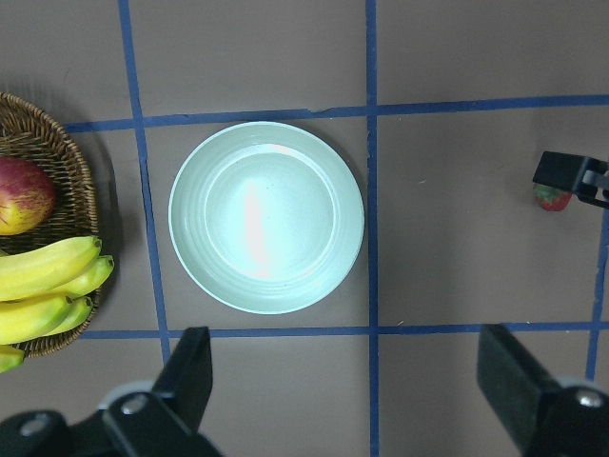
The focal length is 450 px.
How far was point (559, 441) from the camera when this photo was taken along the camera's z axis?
0.081 metres

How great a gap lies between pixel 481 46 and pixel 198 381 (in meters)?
0.415

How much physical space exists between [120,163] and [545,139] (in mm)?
434

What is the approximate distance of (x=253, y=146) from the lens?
1.459 ft

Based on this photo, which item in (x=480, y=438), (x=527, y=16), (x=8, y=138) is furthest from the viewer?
(x=480, y=438)

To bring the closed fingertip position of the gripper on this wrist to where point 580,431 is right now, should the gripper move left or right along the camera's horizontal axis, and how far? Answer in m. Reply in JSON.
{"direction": "right", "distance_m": 0.042}

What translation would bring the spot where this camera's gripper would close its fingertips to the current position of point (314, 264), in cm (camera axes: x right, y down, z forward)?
(-0.9, 0.0, 31.1)

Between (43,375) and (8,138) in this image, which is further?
(43,375)

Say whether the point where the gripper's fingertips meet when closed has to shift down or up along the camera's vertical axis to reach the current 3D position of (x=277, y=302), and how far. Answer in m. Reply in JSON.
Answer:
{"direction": "down", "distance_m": 0.041}

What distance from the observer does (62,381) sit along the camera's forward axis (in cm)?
53.0

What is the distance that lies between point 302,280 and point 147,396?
14.59 inches

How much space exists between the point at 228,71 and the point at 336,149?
5.15 inches

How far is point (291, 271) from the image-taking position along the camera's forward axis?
18.69 inches

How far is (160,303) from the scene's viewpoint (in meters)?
0.500

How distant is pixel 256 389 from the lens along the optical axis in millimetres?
519

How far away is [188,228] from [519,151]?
343 millimetres

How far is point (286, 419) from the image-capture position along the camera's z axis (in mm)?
525

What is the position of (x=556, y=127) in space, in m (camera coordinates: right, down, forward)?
(0.240, -0.099, 0.437)

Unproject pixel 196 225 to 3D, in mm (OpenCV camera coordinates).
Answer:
(-120, -2, 463)

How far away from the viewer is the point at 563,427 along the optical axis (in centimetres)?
8.9

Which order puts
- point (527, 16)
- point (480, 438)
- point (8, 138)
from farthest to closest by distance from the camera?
point (480, 438), point (8, 138), point (527, 16)

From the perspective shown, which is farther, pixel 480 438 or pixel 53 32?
pixel 480 438

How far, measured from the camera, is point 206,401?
5.45 inches

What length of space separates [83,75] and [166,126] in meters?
0.097

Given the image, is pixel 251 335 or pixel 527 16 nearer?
pixel 527 16

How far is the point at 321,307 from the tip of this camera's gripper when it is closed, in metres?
0.336

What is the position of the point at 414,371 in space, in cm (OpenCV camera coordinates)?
(11.6, 16.4, 50.4)
